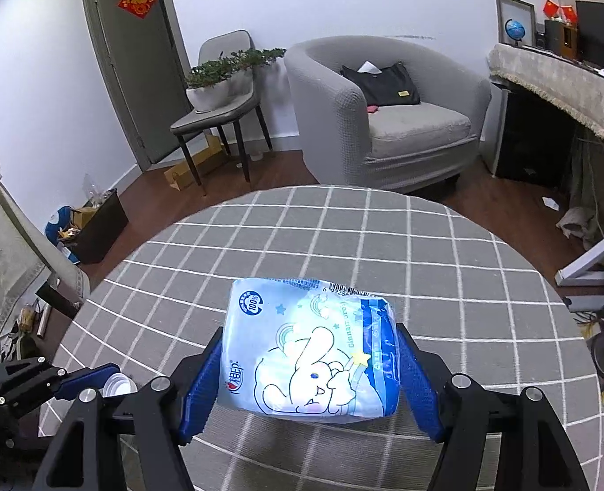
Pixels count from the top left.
**Question:** Compute the depth of point (145, 190) in camera coordinates.
(A) 76.3 cm
(B) 261.6 cm
(C) 173.4 cm
(D) 115.0 cm
**Answer:** C

**Question:** Estimate how far from the lens point (315, 241) is.
(A) 48.3 cm
(B) 23.6 cm
(C) 99.0 cm
**Answer:** B

**Question:** Estimate depth: point (216, 421).
(A) 7.2 cm
(B) 13.7 cm
(C) 26.1 cm
**Answer:** B

